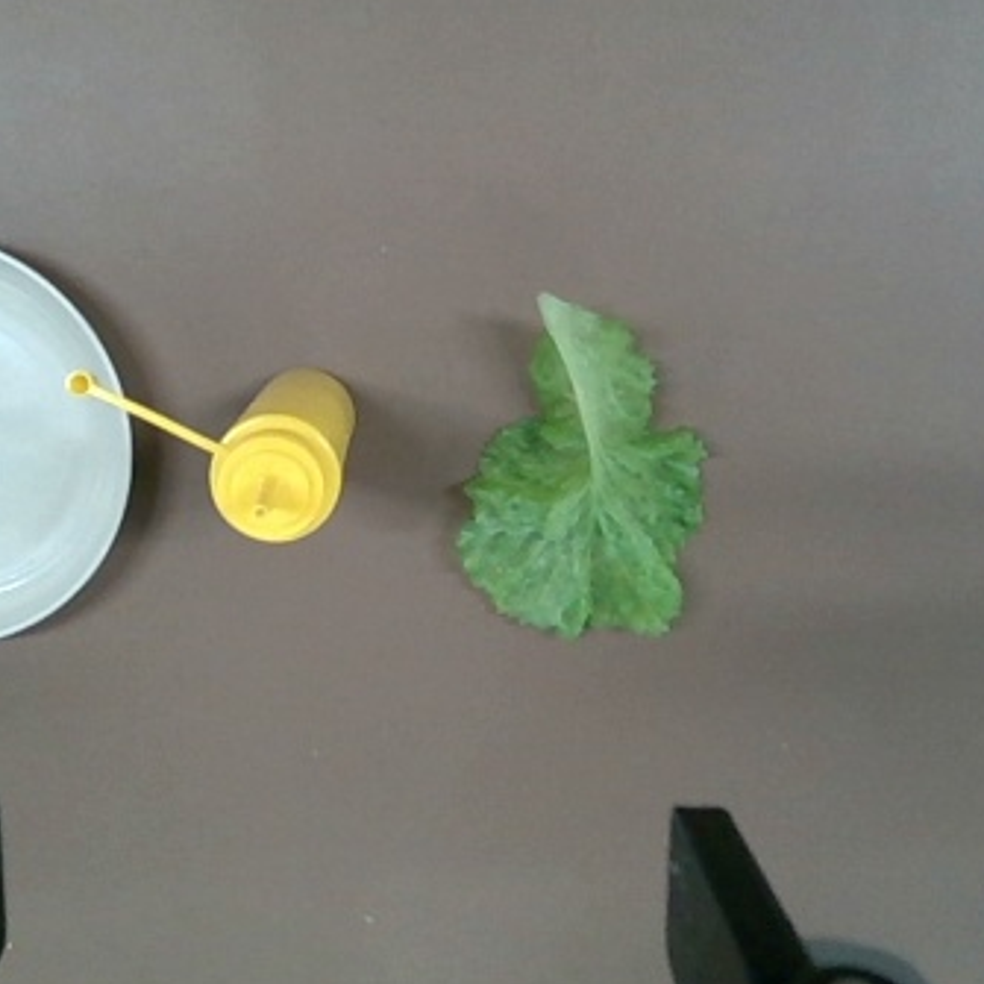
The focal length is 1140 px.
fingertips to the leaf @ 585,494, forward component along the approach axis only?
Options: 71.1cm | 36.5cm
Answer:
36.5cm
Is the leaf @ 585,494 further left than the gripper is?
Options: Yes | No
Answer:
No
